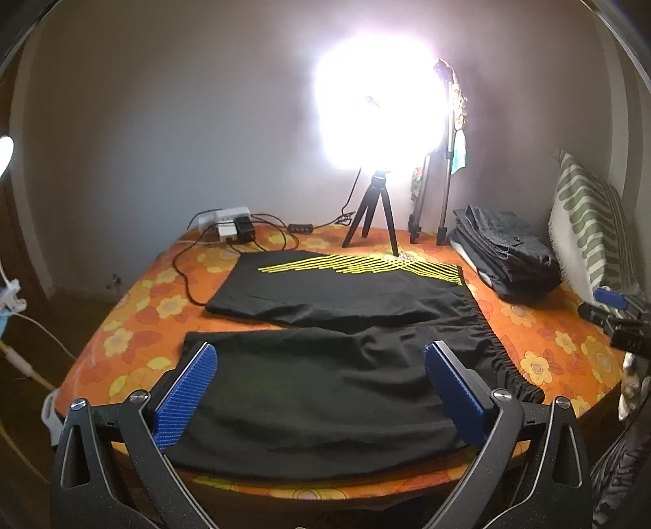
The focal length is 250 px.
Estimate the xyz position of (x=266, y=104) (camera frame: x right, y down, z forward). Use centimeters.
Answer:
(-14.0, -42.3, 53.5)

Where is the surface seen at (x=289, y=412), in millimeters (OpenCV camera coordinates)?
(-34, 155, 238)

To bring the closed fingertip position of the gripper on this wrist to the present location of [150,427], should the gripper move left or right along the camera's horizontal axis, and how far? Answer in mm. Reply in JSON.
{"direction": "left", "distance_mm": 53}

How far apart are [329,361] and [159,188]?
28.43 inches

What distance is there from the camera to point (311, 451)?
195 millimetres

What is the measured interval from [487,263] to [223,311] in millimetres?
541

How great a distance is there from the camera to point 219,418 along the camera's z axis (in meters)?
0.219

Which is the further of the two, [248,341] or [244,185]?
[244,185]

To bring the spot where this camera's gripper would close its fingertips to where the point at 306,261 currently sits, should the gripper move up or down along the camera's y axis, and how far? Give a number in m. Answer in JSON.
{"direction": "up", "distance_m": 0.049}

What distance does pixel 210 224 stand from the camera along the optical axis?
1.991 ft

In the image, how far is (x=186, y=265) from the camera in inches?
20.23

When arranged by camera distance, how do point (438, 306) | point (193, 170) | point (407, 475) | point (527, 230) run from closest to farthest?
point (407, 475) < point (438, 306) < point (527, 230) < point (193, 170)

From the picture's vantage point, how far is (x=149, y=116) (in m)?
0.523

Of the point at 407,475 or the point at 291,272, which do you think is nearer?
the point at 407,475

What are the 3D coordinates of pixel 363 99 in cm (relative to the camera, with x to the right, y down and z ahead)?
(10.0, -39.2, 47.8)

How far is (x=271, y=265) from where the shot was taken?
50.4 centimetres

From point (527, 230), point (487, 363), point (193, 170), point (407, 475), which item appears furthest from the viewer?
point (193, 170)

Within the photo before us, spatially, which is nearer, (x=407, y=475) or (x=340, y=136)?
(x=407, y=475)

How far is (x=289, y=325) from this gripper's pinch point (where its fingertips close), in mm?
230

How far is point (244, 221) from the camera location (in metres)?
0.611

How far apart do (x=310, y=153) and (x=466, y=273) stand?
1.604ft

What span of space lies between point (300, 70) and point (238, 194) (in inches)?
15.17

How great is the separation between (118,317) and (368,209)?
59.6cm

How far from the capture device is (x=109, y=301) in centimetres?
85.0

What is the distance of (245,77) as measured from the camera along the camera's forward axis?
0.492 metres

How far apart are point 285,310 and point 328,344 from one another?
0.306 feet

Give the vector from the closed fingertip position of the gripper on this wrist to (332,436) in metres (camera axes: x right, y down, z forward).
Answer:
(0.011, 0.129, 0.074)
